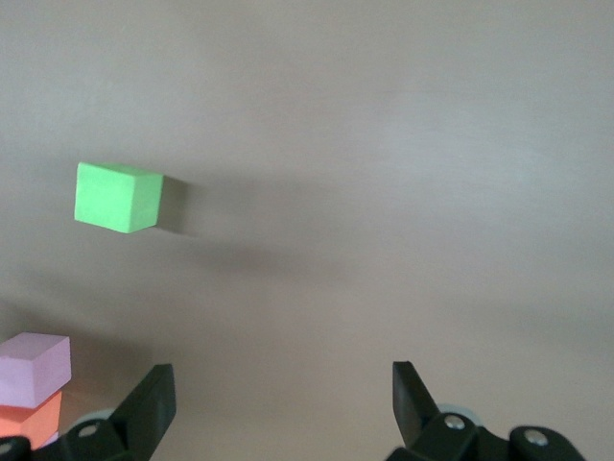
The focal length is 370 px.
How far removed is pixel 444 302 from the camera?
419mm

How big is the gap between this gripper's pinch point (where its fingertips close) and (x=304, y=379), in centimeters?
31.1

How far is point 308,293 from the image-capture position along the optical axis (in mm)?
432

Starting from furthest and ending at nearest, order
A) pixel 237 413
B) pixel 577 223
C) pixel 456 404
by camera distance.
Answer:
pixel 237 413 → pixel 456 404 → pixel 577 223

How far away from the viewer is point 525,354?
1.379ft

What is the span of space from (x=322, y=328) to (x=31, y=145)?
0.406 meters

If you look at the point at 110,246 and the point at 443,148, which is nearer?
the point at 443,148

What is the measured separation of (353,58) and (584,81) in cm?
23.2

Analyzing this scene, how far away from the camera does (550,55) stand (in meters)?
0.367

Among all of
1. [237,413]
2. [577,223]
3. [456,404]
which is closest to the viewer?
[577,223]

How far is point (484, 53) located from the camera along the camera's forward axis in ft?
1.223

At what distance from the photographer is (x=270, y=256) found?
43.0 centimetres

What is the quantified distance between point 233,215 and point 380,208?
0.166 metres

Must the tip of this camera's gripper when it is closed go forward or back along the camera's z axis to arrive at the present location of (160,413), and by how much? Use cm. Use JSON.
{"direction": "back", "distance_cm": 2.9}

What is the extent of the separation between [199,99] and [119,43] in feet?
0.351

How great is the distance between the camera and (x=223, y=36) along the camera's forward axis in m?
0.393

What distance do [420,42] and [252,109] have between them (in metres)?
0.187

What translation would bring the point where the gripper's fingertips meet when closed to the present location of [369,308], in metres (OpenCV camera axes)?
(0.080, 0.029, 0.265)

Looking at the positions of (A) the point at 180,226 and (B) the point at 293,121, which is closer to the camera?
(B) the point at 293,121

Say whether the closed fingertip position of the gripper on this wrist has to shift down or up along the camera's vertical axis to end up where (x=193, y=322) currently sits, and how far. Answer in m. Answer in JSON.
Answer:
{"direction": "down", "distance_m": 0.050}

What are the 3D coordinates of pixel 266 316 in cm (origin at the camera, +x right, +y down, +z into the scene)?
(-5.1, 10.0, 44.2)

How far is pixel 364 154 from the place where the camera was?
401 mm

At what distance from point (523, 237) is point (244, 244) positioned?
309mm

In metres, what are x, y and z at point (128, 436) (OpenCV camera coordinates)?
(-0.055, 0.062, 0.111)

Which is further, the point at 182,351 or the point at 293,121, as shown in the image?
the point at 182,351

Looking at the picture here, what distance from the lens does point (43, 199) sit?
0.444m

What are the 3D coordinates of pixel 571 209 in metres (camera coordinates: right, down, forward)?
(0.278, -0.024, 0.390)
